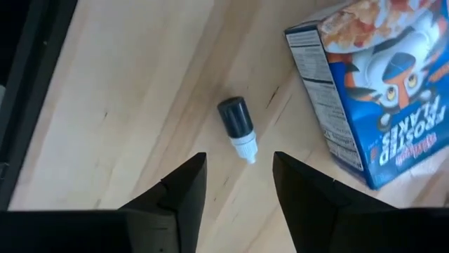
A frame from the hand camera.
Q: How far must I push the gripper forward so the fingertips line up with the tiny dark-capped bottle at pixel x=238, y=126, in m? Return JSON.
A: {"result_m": 0.044}
